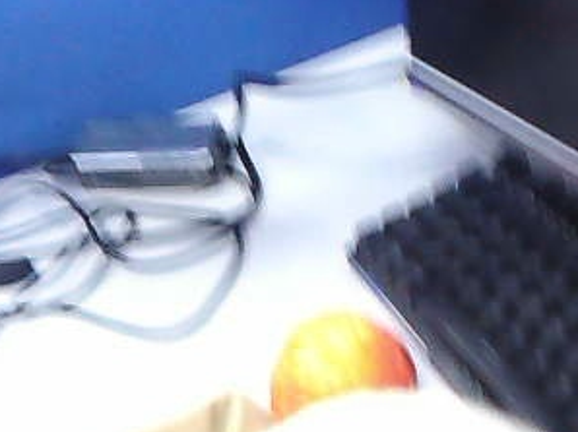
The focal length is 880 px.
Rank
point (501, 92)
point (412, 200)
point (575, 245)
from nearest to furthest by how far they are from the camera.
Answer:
point (501, 92)
point (575, 245)
point (412, 200)

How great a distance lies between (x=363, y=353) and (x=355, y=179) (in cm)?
22.7

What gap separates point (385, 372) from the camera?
1.412 ft

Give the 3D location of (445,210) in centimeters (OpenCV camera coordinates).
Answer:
(9.8, -0.4, 54.8)

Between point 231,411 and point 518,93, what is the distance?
0.704 feet

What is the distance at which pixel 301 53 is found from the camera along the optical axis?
2.461 feet

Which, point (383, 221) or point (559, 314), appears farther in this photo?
point (383, 221)

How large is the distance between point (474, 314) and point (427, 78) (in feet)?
0.432

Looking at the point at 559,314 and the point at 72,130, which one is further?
the point at 72,130

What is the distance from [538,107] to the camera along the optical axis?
405mm

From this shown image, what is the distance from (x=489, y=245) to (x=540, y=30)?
170mm

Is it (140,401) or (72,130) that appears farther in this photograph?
(72,130)

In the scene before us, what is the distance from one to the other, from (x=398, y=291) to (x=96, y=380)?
18.9cm

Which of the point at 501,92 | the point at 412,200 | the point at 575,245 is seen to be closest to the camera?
the point at 501,92

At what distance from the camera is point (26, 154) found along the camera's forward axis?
0.689 m

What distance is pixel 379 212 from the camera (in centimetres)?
60.8

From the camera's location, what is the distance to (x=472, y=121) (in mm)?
453

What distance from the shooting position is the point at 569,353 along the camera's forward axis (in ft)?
1.479

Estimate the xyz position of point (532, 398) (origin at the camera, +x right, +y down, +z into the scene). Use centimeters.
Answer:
(12.0, 9.0, 43.9)

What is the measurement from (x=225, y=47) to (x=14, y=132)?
0.178 m

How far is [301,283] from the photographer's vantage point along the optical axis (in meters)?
0.569

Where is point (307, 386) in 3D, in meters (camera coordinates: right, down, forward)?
(0.009, 0.083, 0.432)

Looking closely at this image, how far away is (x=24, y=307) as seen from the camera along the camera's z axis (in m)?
0.584
